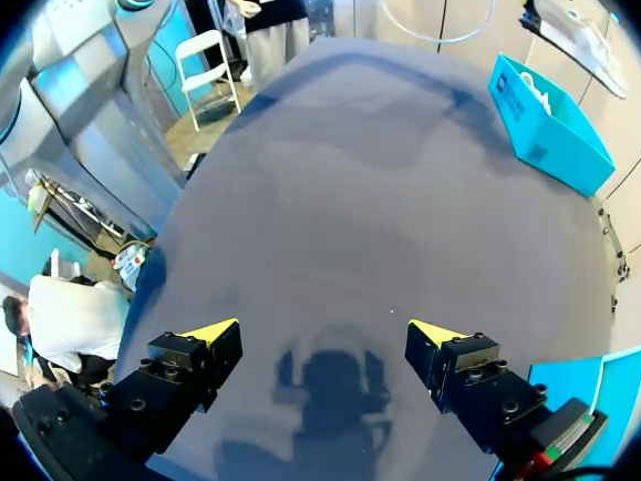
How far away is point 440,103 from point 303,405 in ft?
2.087

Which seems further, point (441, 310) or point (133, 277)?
point (133, 277)

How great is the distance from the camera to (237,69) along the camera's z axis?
2.020 meters

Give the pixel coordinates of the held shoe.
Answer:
(575,23)

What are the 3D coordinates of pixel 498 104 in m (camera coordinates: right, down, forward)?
(0.490, -0.375, 0.418)

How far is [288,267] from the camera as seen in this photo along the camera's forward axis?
302mm

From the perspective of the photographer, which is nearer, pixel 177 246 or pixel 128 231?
pixel 177 246

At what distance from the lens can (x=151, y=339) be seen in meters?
0.271

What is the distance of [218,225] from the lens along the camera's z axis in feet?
1.120

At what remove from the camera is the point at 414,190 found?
1.094 feet

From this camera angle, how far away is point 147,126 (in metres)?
0.519

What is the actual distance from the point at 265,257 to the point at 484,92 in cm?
74.8

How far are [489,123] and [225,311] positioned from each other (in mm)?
662

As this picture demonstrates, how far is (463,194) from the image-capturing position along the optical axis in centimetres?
32.2

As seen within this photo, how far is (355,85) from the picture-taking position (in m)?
0.478

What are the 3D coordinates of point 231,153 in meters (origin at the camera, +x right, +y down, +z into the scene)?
(-0.173, -0.169, 0.409)

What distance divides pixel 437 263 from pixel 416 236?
0.155 ft

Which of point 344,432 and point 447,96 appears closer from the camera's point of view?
point 344,432
